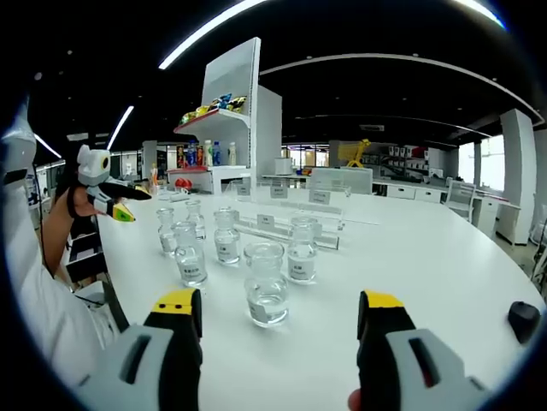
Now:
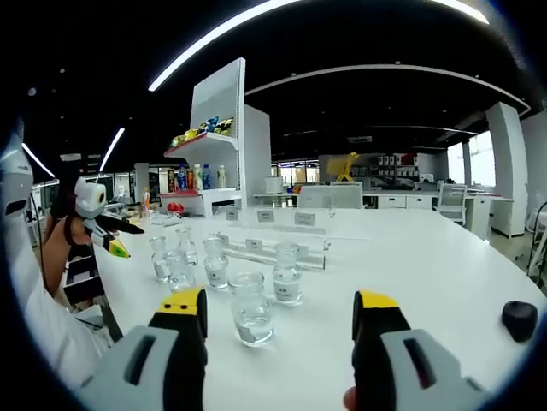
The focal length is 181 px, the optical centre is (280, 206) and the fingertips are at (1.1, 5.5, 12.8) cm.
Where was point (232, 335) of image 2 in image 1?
[243, 313]
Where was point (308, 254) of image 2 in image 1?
[320, 234]
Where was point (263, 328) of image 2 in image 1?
[278, 307]
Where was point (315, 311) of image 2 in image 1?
[328, 291]
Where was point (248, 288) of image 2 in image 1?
[266, 260]
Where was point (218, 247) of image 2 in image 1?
[229, 219]
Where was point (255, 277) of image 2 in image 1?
[274, 248]
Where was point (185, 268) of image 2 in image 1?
[193, 241]
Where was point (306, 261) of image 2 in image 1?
[319, 240]
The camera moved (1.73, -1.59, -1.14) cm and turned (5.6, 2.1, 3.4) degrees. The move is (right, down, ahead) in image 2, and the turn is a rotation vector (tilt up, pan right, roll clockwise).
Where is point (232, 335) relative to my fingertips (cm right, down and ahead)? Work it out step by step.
Match in image 1: (243, 313)
Lens distortion: too large to triangulate
Depth ≈ 18.3 cm
Right of the camera ≈ -6.1 cm
Down from the camera ≈ 16.5 cm
Offset = (right, down, depth) - fingertips = (-6.1, 16.5, 18.3) - (1.1, 5.5, 12.8) = (-7.2, 11.0, 5.5) cm
Between the fingers? no
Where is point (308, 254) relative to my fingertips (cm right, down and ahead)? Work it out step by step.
Match in image 1: (320, 234)
Lens distortion: small
Corrected for the turn = (320, 234) rotated by (-5.6, -2.1, -3.4) degrees = (316, 250)
Shift in x = 316 - 308 = 8 px, too small to triangulate
Depth ≈ 37.5 cm
Right of the camera ≈ 6.0 cm
Down from the camera ≈ 10.3 cm
Offset = (right, down, depth) - fingertips = (6.0, 10.3, 37.5) - (1.1, 5.5, 12.8) = (4.9, 4.8, 24.7) cm
Between the fingers? no
